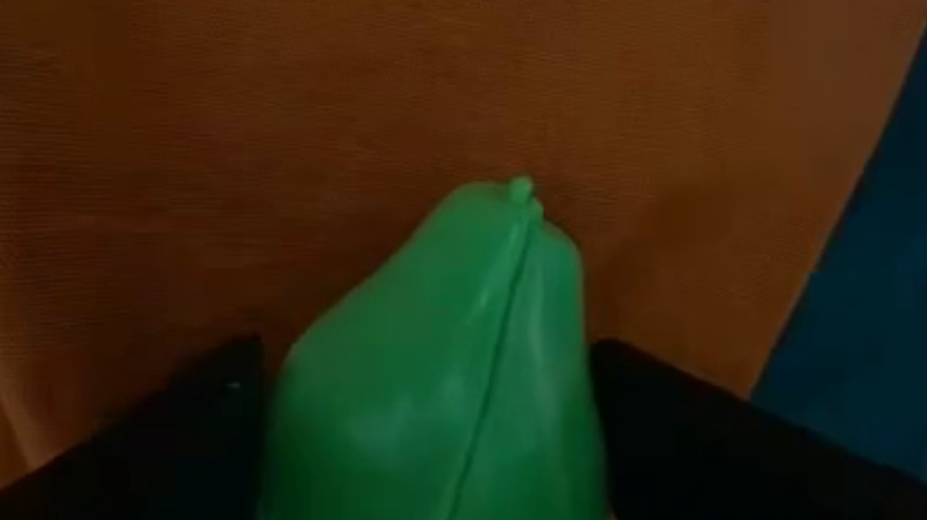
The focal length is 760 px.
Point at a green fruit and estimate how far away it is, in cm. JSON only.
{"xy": [436, 464], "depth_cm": 8.8}
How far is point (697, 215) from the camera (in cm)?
11.8
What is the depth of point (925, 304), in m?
0.135
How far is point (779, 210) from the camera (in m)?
0.120
